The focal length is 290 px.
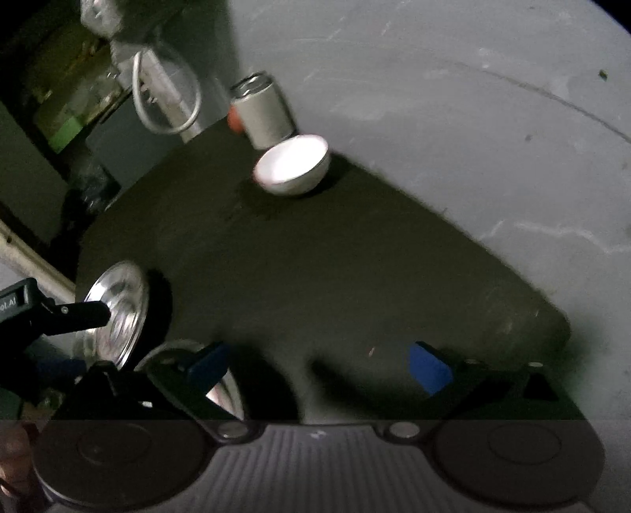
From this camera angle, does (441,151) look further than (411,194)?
No

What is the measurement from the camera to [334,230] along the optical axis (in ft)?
0.892

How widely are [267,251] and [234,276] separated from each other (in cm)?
4.1

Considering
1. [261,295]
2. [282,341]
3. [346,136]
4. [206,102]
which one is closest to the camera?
[282,341]

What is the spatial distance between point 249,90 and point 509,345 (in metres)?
0.400

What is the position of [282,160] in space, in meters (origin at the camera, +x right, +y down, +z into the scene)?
(-0.045, -0.129, 0.309)

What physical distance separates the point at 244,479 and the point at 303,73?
33.9cm

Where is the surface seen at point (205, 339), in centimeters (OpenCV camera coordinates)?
(-10.7, 5.8, 25.2)

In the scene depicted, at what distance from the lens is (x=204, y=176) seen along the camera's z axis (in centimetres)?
41.4

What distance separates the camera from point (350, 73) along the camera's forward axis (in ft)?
0.676

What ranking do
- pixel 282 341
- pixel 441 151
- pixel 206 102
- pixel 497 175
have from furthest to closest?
pixel 206 102 > pixel 282 341 > pixel 441 151 > pixel 497 175

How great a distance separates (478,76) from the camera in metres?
0.114

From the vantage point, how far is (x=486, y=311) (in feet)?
0.618

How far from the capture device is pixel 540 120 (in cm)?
10.1

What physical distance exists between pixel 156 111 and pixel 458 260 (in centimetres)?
113.6

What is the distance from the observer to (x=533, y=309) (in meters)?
0.175

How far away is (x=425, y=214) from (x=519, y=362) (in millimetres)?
152

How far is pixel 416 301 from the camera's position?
0.694ft

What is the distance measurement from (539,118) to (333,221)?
0.676 ft

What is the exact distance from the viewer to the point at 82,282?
1.307ft

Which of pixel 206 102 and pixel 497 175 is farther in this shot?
pixel 206 102

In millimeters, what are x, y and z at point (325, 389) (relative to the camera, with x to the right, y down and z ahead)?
(2, 80, 197)

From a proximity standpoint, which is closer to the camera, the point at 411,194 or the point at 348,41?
the point at 348,41
